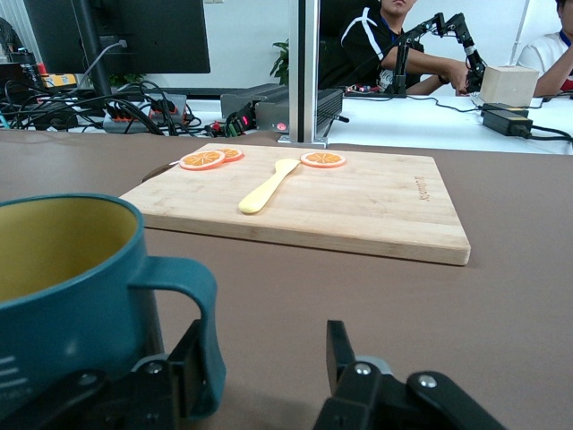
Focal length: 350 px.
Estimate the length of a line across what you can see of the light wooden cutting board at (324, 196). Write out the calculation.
True size ≈ 32.2 cm
Edge pixels: (156, 176), (456, 212)
Size in the image = √((456 - 156)² + (212 - 176)²) = 302 px
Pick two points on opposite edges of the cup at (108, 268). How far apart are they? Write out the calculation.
True size ≈ 7.2 cm
Edge pixels: (106, 195), (112, 379)
Size in the image = √((112 - 106)² + (379 - 195)²) = 184 px
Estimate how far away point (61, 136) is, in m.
0.650
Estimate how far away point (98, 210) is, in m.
0.148
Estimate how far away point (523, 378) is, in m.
0.180
